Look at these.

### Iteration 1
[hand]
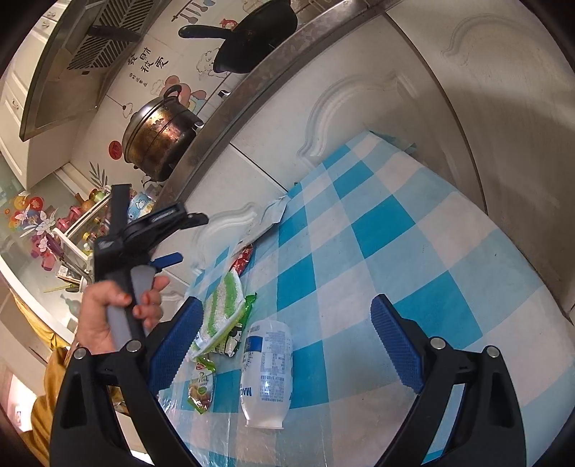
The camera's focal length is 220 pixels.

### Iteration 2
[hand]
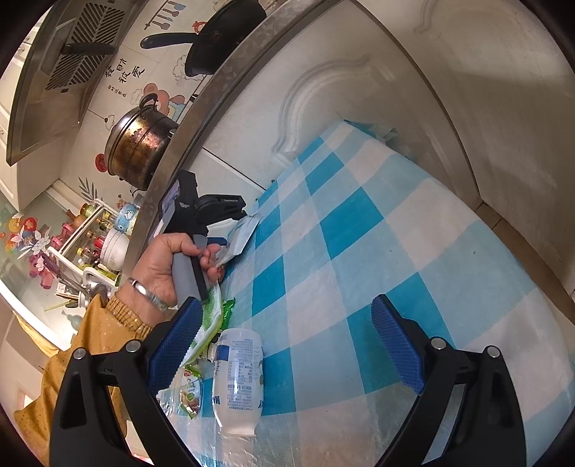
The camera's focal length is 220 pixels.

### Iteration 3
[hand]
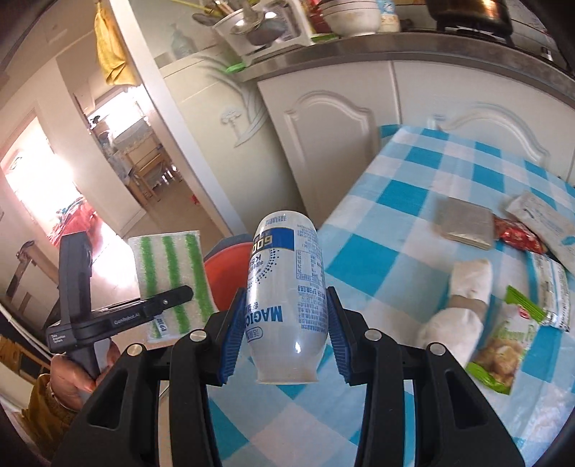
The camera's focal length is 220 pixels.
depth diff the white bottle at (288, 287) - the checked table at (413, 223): -122 mm
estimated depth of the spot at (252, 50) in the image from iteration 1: 402 mm
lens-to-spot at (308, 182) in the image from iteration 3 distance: 758 mm
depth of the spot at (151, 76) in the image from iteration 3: 366 mm
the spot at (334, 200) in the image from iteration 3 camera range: 732 mm
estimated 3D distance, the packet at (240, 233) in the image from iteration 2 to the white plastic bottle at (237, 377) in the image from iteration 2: 271 mm
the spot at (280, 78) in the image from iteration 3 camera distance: 481 mm
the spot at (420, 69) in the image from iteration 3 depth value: 260 mm
